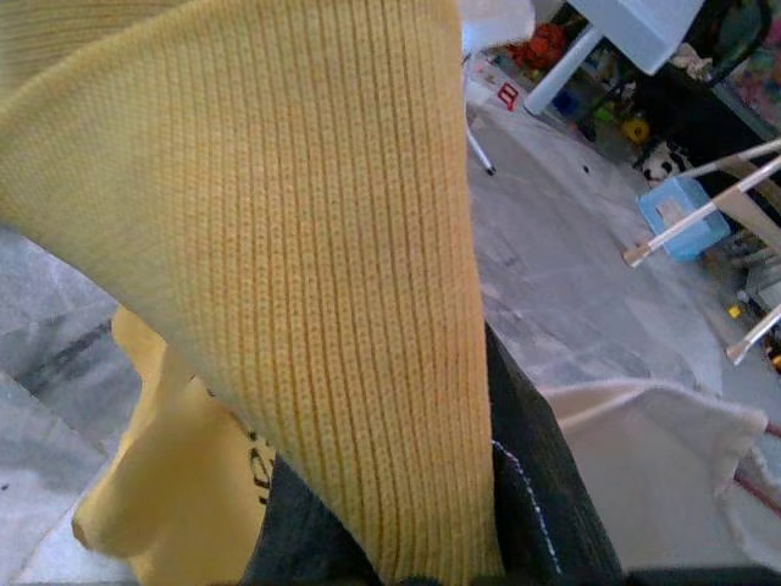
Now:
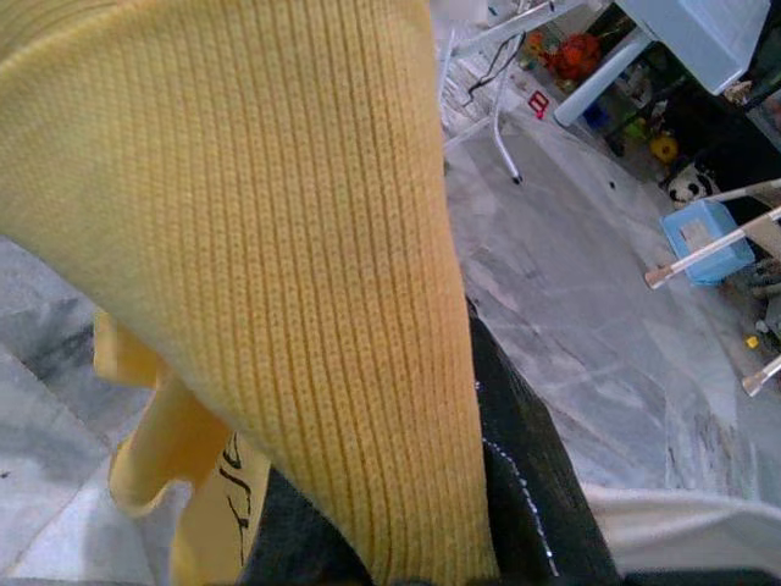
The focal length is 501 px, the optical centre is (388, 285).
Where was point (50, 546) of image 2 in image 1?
[53, 551]
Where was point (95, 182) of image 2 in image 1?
moved
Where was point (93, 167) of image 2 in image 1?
moved
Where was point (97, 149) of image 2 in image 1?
moved
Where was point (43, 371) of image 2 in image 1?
[35, 387]
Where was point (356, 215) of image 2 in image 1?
moved
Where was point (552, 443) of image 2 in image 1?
on the gripper
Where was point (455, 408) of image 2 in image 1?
moved
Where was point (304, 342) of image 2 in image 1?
moved
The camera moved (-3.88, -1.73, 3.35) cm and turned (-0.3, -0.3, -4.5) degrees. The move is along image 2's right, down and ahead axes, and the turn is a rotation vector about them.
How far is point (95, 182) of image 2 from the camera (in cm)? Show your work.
Match in image 1: it moved, so can't triangulate
Estimated depth ≈ 6.5 cm
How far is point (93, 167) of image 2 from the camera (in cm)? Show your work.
Match in image 1: it moved, so can't triangulate
Estimated depth ≈ 6.5 cm
